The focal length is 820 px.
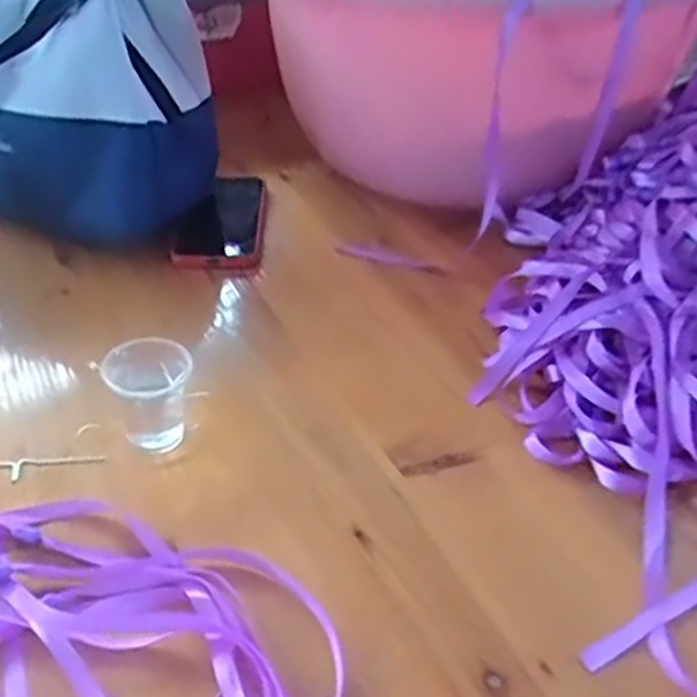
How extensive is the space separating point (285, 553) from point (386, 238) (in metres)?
0.341

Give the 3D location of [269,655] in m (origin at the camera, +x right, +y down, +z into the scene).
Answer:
(-0.036, 0.141, 0.366)

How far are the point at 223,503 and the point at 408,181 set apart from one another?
364 millimetres

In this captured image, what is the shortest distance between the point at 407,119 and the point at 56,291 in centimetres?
30.2

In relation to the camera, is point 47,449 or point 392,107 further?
point 392,107

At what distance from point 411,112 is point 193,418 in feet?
1.010

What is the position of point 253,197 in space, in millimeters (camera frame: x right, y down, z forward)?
(-85, -131, 729)

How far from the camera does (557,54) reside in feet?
1.985

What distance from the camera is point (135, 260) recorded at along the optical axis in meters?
0.627

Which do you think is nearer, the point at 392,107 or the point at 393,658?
the point at 393,658

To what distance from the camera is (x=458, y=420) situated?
20.22 inches

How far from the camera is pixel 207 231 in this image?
2.333 feet

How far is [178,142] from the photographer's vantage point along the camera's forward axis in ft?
2.087

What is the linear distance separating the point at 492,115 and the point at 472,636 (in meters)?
0.372

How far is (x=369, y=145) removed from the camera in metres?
0.710

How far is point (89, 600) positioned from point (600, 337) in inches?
13.28

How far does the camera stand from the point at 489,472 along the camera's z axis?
47.6cm

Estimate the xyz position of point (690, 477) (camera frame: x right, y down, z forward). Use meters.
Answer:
(0.185, 0.071, 0.467)

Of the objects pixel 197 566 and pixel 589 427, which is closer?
pixel 197 566

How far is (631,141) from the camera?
0.658 m

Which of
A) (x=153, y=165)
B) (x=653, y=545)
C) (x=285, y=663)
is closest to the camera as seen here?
(x=285, y=663)

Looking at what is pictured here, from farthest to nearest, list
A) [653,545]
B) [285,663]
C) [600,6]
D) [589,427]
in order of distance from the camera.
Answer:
[600,6] > [589,427] > [653,545] > [285,663]

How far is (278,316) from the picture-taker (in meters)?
0.593
